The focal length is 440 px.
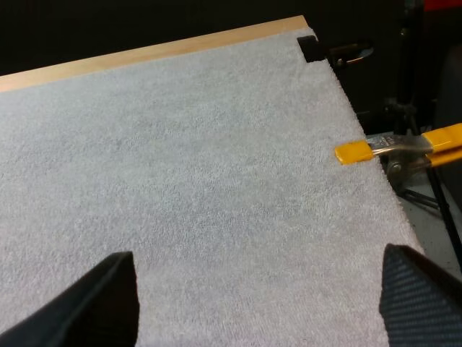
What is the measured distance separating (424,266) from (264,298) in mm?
286

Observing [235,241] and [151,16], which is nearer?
[235,241]

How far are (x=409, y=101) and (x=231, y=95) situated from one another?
677 millimetres

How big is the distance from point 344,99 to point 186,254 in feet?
0.888

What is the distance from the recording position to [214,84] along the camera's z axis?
0.597 meters

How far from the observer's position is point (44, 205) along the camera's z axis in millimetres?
497

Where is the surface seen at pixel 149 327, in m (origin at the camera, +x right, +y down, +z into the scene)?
(-0.073, 0.124, 0.370)

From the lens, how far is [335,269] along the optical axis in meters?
0.376

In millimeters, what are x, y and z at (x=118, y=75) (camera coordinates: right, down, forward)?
(-173, -154, 650)

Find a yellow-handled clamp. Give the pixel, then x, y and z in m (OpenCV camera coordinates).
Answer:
(405, 144), at (0.181, -0.038, 0.473)

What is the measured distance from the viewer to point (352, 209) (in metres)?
0.417

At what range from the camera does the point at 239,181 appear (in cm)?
46.9

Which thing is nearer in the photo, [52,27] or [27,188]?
[27,188]

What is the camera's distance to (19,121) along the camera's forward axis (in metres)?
0.620

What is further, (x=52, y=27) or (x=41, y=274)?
(x=52, y=27)

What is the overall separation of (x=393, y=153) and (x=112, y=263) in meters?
0.419

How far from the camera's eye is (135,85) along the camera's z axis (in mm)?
625

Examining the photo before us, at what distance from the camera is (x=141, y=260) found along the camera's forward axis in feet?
1.380
